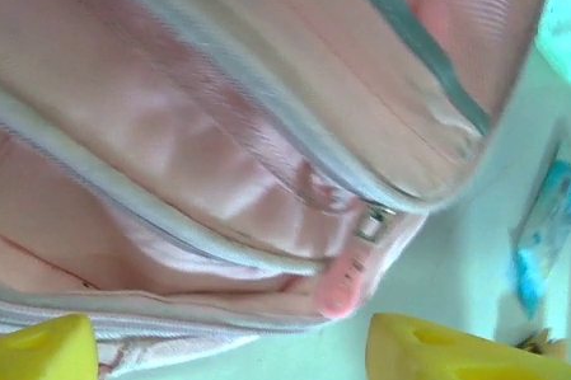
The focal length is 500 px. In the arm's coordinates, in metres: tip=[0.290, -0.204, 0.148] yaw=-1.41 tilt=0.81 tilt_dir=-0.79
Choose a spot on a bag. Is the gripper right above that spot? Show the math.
Bag: pixel (164, 94)
Spot straight below the gripper: (74, 271)
Error right in the picture ≈ 0.010 m
Error up in the picture ≈ 0.050 m
Picture right, in the arm's axes = (cos(yaw), sin(yaw)) = (cos(-1.41), sin(-1.41)) = (0.160, -0.987)
Picture up, in the arm's axes = (-sin(yaw), cos(yaw)) = (0.987, 0.160)
Move = error right · picture right + error up · picture up = 0.010 · (0.160, -0.987) + 0.050 · (0.987, 0.160) = (0.051, -0.002) m
Target = tip + move = (0.290, -0.204) + (0.051, -0.002) = (0.341, -0.206) m
Length of the move = √(0.051² + (-0.002)²) = 0.051 m
Lined up (within 0.02 m)? 0.051 ≥ 0.02, so no
